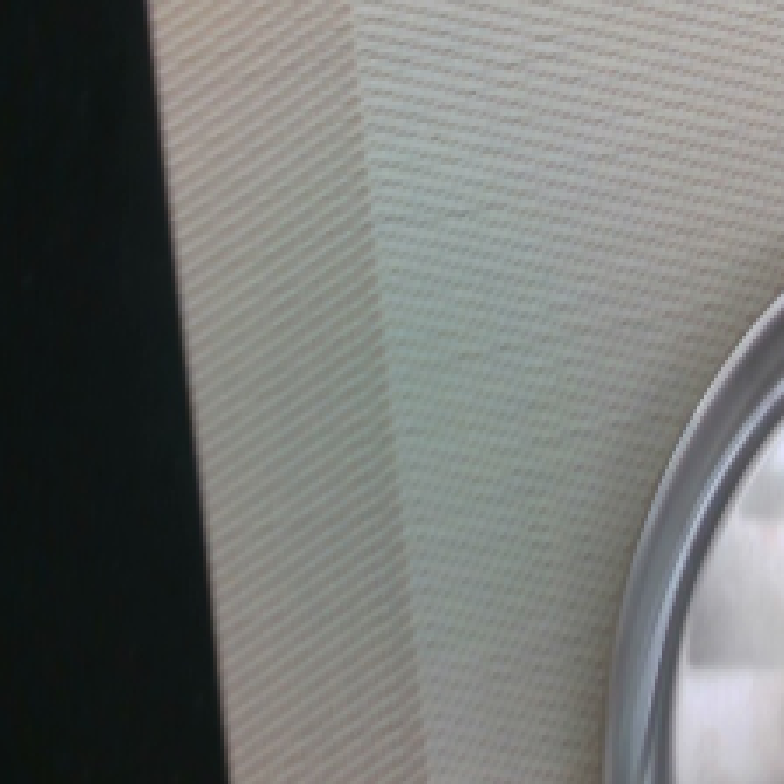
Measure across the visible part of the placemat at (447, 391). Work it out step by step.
Actual size ≈ 11.0 cm
Edges: (194, 391), (701, 391)
Size in the image = 701 − 194 = 507 px
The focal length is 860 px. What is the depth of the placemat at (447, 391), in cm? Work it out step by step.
Distance = focal length × actual size / size in the image = 860 × 11.0 / 507 = 18.7 cm
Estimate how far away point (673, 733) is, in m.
0.186
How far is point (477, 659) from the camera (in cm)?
18.6
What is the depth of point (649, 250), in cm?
18.8
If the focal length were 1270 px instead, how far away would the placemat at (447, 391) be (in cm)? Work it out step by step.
Distance = focal length × actual size / size in the image = 1270 × 11.0 / 507 = 27.6 cm
